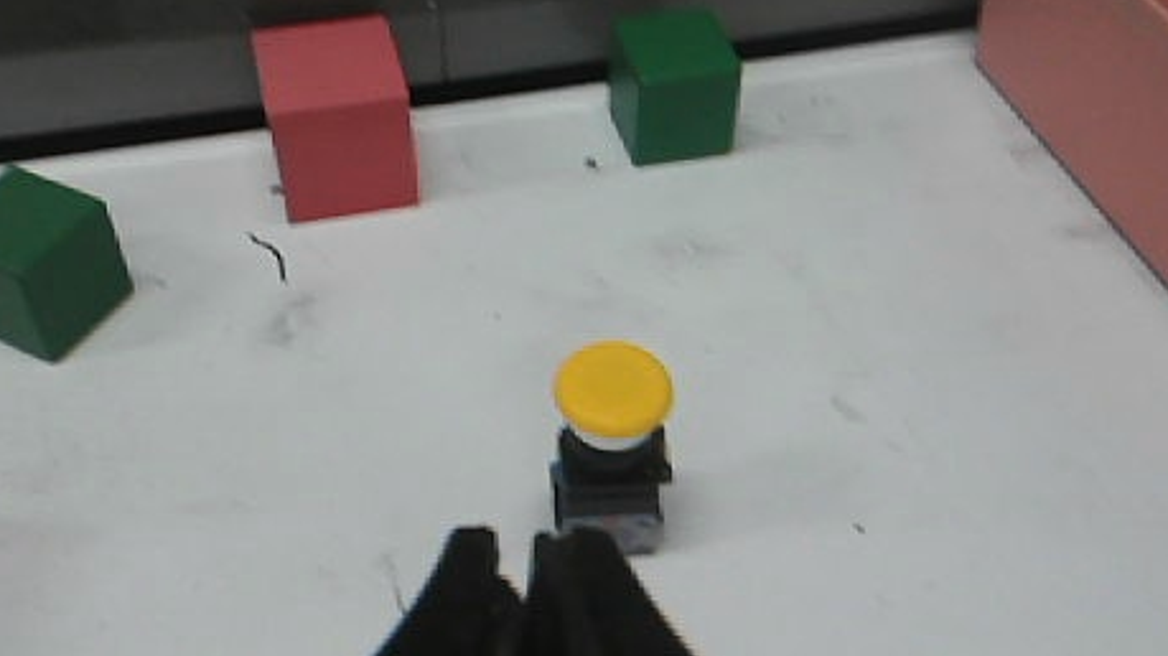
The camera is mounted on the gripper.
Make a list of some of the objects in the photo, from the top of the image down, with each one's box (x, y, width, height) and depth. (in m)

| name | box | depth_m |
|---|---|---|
| green block | [608, 10, 132, 155] | 0.548 |
| red block | [252, 15, 168, 206] | 0.519 |

